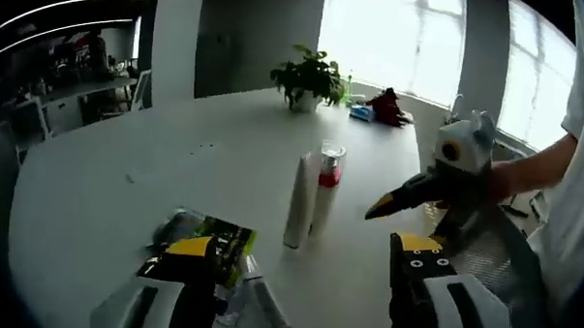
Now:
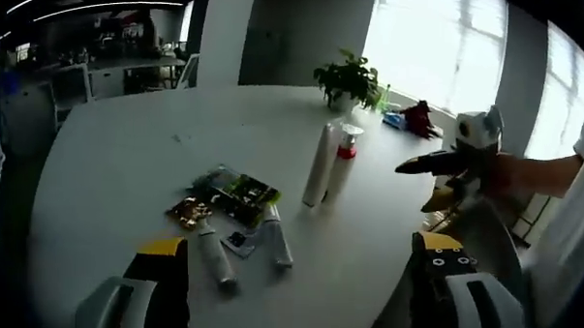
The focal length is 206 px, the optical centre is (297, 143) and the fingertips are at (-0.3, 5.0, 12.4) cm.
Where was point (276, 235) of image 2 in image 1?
[263, 297]
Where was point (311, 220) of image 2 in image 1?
[298, 259]
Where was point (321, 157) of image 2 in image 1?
[300, 190]
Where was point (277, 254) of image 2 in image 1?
[270, 320]
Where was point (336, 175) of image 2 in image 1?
[320, 206]
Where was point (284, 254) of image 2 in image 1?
[278, 319]
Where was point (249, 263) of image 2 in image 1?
out of view
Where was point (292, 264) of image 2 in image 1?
out of view
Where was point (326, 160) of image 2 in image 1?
[307, 193]
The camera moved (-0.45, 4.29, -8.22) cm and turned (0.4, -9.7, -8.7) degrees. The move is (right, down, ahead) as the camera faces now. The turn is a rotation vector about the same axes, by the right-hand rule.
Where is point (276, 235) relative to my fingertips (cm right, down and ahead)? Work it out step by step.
Same point in image 1: (263, 297)
Lens distortion: too large to triangulate
Estimated depth ~ 27.7 cm
Right of the camera ~ -3.0 cm
Down from the camera ~ 13.5 cm
From the fingertips = (right, down, depth) - fingertips = (-3.0, 13.5, 27.7) - (-0.3, 5.0, 12.4) = (-2.7, 8.5, 15.3) cm
Is that point where the fingertips would close? no
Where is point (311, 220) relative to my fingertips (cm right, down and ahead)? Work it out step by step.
Same point in image 1: (298, 259)
Lens distortion: too large to triangulate
Estimated depth ~ 35.8 cm
Right of the camera ~ 2.5 cm
Down from the camera ~ 14.2 cm
From the fingertips = (right, down, depth) - fingertips = (2.5, 14.2, 35.8) - (-0.3, 5.0, 12.4) = (2.8, 9.2, 23.4) cm
Is that point where the fingertips would close? no
